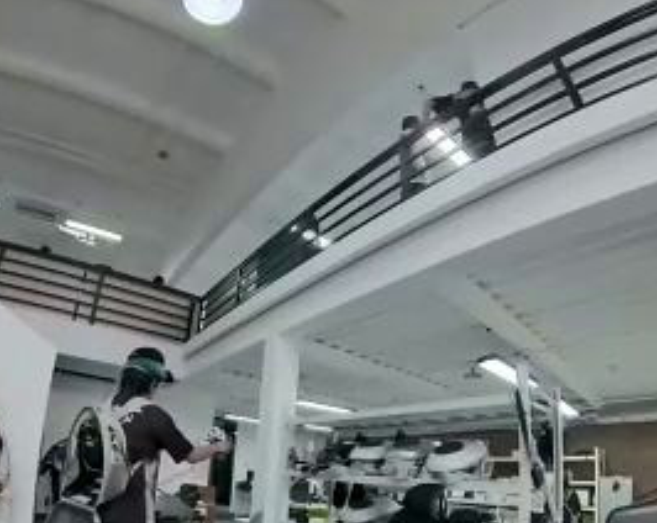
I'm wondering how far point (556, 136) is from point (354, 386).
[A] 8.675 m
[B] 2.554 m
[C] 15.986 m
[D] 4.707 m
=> D
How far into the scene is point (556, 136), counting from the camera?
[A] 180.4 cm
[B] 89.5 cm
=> A
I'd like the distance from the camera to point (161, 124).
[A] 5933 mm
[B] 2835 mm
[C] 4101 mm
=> A
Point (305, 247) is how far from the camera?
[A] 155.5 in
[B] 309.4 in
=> A
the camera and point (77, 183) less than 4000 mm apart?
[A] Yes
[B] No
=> B
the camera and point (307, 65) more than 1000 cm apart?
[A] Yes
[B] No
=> B
